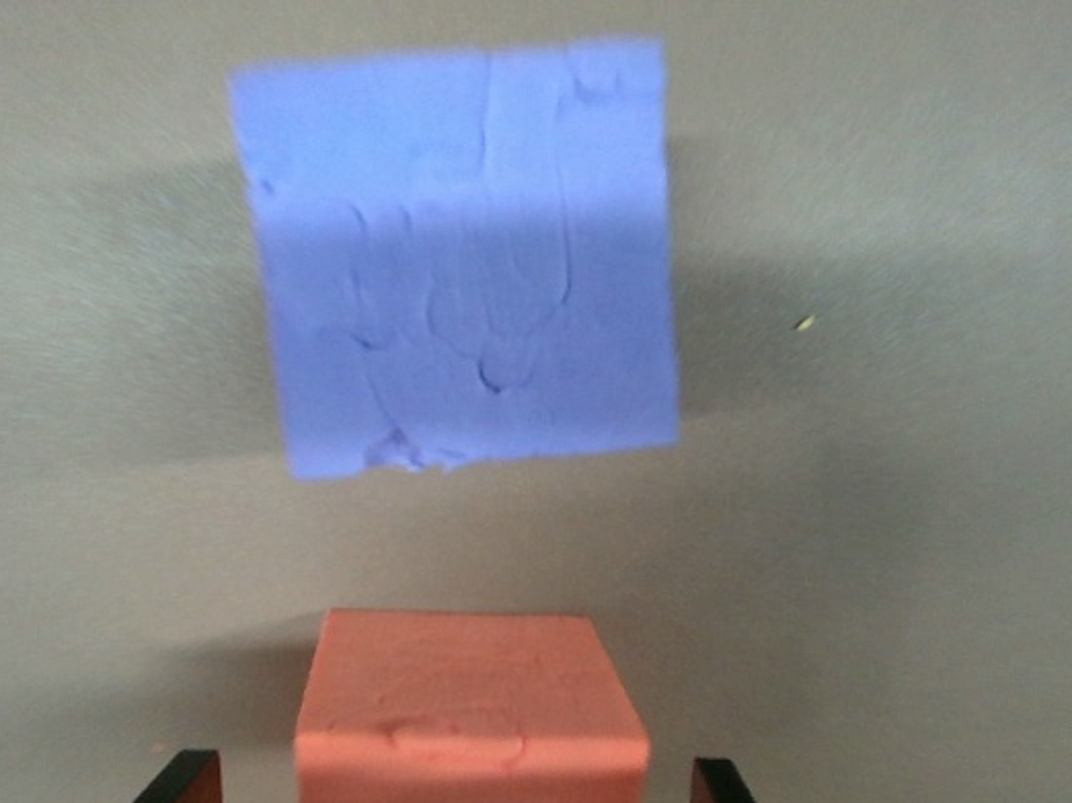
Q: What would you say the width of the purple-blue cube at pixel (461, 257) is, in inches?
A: ~2.4 in.
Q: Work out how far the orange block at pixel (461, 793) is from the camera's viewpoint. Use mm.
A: ~138 mm.
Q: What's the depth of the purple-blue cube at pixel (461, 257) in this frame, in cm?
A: ~11.6 cm.
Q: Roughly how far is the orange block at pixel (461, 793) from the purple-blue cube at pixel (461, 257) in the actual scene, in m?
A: ~0.089 m.
